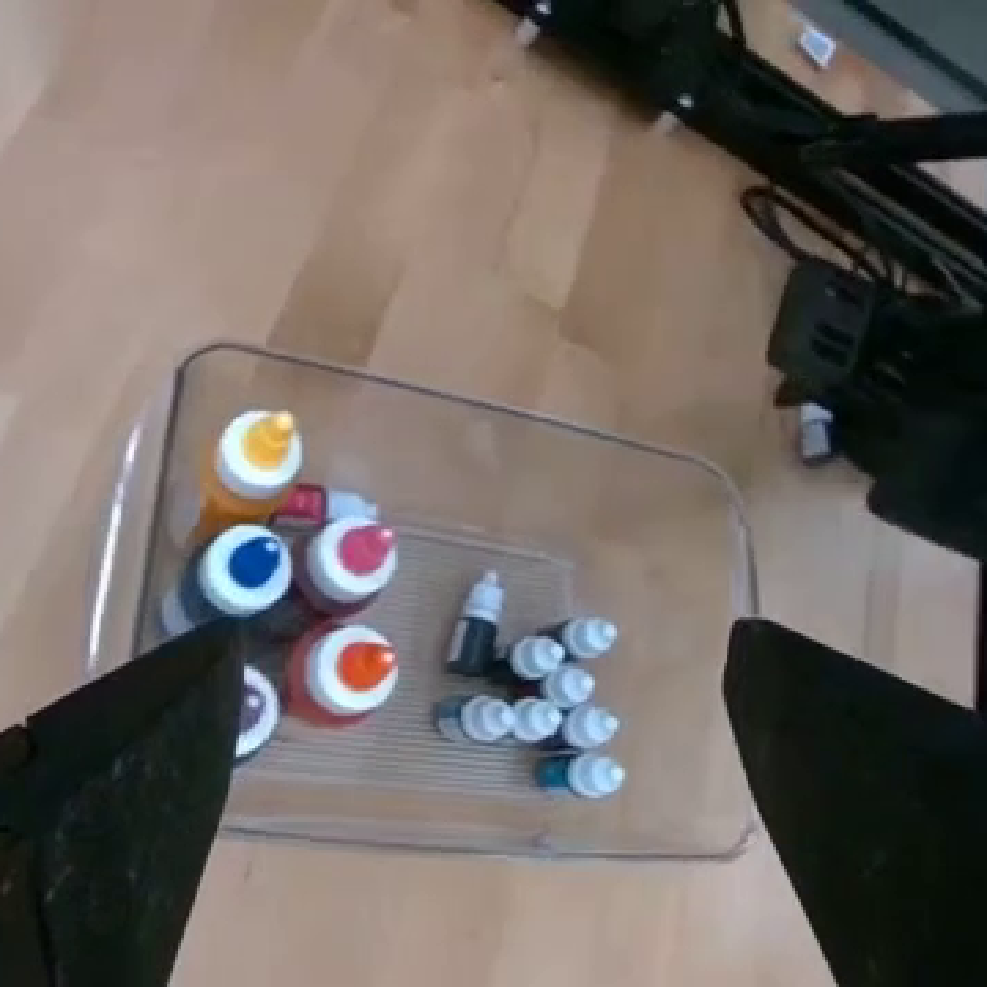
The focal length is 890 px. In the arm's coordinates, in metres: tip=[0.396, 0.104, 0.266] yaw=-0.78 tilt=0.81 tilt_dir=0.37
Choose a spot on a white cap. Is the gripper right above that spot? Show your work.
White cap: pixel (535, 714)
Where the gripper would land: (138, 788)
Error right in the picture ≈ 0.155 m
Error up in the picture ≈ 0.031 m
Picture right, in the arm's axes = (cos(yaw), sin(yaw)) = (cos(-0.78), sin(-0.78)) = (0.711, -0.703)
Picture up, in the arm's axes = (-sin(yaw), cos(yaw)) = (0.703, 0.711)
Move = error right · picture right + error up · picture up = 0.155 · (0.711, -0.703) + 0.031 · (0.703, 0.711) = (0.132, -0.087) m
Target = tip + move = (0.396, 0.104) + (0.132, -0.087) = (0.528, 0.017) m
Length of the move = √(0.132² + (-0.087)²) = 0.158 m
Lined up (within 0.02 m)? 0.158 ≥ 0.02, so no
